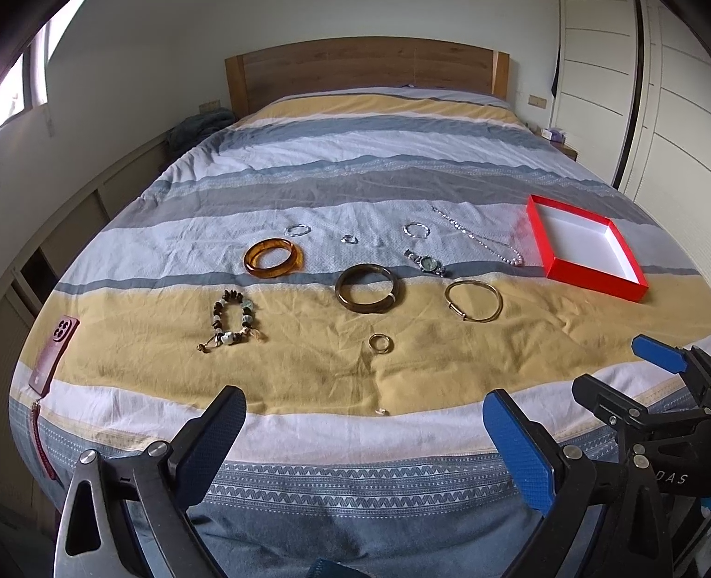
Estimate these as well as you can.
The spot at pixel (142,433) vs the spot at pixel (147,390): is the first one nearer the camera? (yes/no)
Yes
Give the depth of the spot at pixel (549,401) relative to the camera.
0.214 metres
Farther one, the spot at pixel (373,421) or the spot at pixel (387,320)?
The spot at pixel (387,320)
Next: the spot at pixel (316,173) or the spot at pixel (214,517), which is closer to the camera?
The spot at pixel (214,517)
